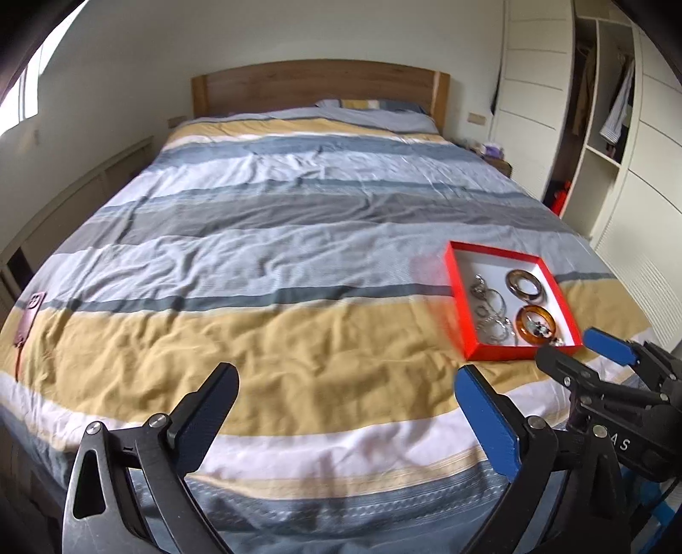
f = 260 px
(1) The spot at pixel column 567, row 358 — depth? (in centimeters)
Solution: 12.0
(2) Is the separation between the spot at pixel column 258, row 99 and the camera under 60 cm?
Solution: no
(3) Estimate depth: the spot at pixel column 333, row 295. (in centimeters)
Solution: 35.8
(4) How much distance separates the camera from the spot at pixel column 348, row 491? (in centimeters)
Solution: 18.0
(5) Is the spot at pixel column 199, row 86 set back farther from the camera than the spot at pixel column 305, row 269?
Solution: yes
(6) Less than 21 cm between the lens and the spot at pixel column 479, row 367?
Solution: no
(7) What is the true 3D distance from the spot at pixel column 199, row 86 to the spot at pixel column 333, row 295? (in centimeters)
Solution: 197.1
